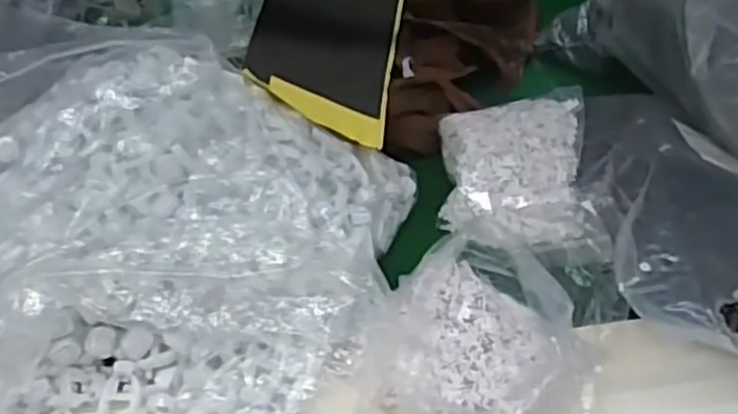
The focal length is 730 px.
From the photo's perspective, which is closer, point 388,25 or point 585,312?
point 585,312

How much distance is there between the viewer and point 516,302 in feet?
1.32

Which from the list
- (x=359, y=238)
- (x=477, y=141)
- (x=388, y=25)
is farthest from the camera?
(x=388, y=25)

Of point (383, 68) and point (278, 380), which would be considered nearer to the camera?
point (278, 380)

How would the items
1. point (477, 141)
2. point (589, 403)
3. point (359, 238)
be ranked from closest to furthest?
point (589, 403), point (359, 238), point (477, 141)

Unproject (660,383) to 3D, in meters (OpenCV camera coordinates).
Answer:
(0.149, 0.090, 0.386)

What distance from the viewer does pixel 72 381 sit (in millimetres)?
384

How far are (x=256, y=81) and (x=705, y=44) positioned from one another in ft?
0.82

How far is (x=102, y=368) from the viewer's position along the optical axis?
15.44 inches

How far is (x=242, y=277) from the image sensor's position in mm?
370

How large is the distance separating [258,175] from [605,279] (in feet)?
0.61

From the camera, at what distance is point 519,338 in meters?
0.39

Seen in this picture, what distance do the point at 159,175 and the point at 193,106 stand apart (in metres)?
0.04

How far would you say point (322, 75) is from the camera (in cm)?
47.2

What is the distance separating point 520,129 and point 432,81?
7.5 centimetres

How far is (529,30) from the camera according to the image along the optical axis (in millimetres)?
595

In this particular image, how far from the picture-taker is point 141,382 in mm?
383

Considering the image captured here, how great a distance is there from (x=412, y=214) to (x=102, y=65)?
21.4 cm

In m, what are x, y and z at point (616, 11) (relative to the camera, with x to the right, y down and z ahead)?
(0.170, -0.135, 0.507)

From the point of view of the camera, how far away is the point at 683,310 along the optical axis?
347 millimetres

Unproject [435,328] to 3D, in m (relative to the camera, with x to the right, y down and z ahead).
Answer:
(0.036, 0.067, 0.406)

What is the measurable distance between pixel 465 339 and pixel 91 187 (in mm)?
223

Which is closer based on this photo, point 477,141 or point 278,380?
point 278,380
